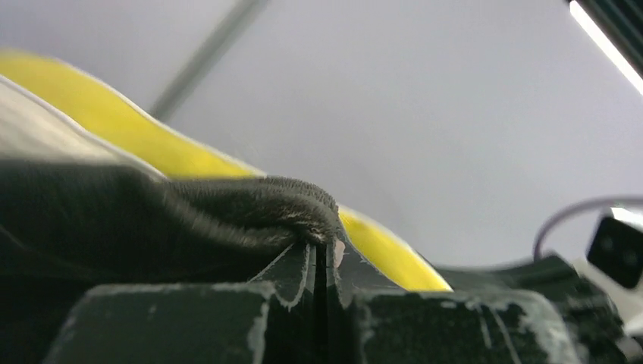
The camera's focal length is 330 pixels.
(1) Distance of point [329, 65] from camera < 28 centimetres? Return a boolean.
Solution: False
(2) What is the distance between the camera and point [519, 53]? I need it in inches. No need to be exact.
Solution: Approximately 23 inches.
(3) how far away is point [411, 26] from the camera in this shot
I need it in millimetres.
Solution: Approximately 618 millimetres.
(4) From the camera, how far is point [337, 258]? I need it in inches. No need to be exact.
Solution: Approximately 4 inches.
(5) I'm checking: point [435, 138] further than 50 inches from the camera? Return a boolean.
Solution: False
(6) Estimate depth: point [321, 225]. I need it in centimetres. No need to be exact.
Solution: Approximately 12 centimetres.
